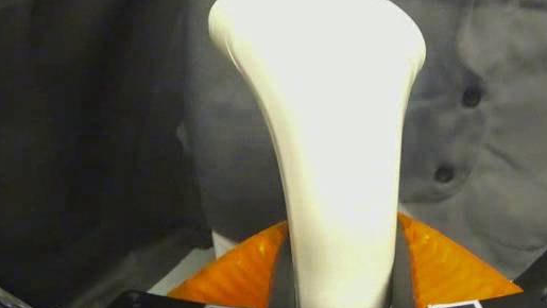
- Point to a white steamer, then give the depth in millimeters.
- (321, 109), 114 mm
